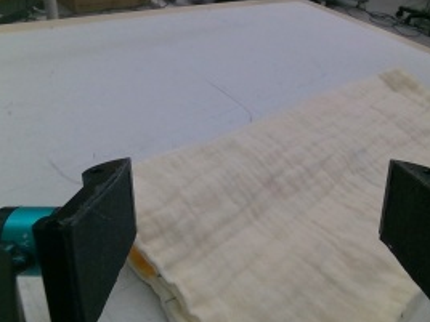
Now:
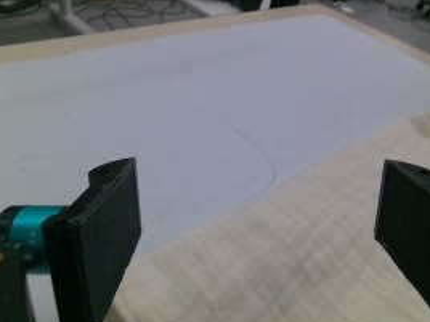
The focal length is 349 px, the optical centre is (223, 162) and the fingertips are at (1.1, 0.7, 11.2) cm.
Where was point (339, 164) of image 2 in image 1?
[311, 107]
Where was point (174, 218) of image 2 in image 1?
[155, 149]
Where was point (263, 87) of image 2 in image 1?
[243, 55]
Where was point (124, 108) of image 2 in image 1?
[108, 69]
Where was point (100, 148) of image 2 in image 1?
[85, 98]
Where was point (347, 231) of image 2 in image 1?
[317, 155]
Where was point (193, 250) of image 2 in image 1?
[170, 161]
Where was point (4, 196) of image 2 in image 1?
out of view
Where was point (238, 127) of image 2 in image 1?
[216, 84]
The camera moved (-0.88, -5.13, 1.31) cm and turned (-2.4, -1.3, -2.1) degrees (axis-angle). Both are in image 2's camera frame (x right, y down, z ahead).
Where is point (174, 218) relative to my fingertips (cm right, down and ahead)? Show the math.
Match in image 1: (155, 149)
Lens distortion: small
Without the rotation = (155, 149) rotated by (2.4, 1.3, 2.1) degrees = (164, 132)
Disparity in y = 132 - 218 = -86 px
Pixels from centre = 132 - 162 = -30 px
Depth = (focal length * move down - pixels from centre * move ahead) / disparity = (349 * (-5.13) - (-30) * 1.31) / (-86) = (-1790.37 - (-39.3)) / (-86) = -1751.07 / (-86) = 20.4 cm
Right of the camera = (x - centre x) * depth / focal length = (174 - 223) * 20.4 / 349 = -2.9 cm
Down from the camera = (y - centre y) * depth / focal length = (218 - 162) * 20.4 / 349 = 3.3 cm
From the fingertips = (right, down, depth) - fingertips = (-2.9, 3.3, 20.4) - (1.1, 0.7, 11.2) = (-4.0, 2.6, 9.2) cm
Would the fingertips close on that exact spot? no
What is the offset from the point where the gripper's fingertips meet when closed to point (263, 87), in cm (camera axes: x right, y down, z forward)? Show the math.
Match in image 1: (243, 55)
Lens distortion: small
Without the rotation = (243, 55) rotated by (2.4, 1.3, 2.1) degrees = (256, 40)
Disparity in y = 40 - 87 = -47 px
Pixels from centre = 40 - 162 = -122 px
Depth = (focal length * move down - pixels from centre * move ahead) / disparity = (349 * (-5.13) - (-122) * 1.31) / (-47) = (-1790.37 - (-159.82)) / (-47) = -1630.55 / (-47) = 34.7 cm
Right of the camera = (x - centre x) * depth / focal length = (263 - 223) * 34.7 / 349 = 4.0 cm
Down from the camera = (y - centre y) * depth / focal length = (87 - 162) * 34.7 / 349 = -7.5 cm
From the fingertips = (right, down, depth) - fingertips = (4.0, -7.5, 34.7) - (1.1, 0.7, 11.2) = (2.9, -8.2, 23.5) cm
Would the fingertips close on that exact spot? no
